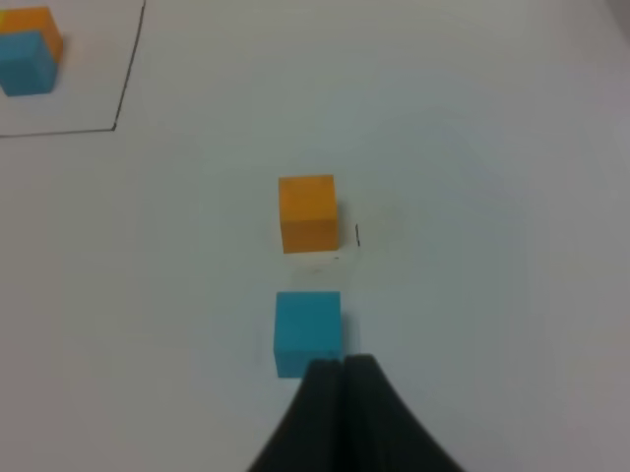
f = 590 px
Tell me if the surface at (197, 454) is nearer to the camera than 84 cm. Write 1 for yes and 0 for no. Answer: 1
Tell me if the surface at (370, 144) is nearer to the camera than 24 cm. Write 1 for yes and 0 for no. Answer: 0
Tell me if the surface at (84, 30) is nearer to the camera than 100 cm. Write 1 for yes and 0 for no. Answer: 1
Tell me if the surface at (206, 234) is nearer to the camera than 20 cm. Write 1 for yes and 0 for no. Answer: 0
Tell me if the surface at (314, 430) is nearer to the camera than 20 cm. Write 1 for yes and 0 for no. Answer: 1
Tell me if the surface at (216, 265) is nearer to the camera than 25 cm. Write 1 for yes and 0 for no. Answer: 0
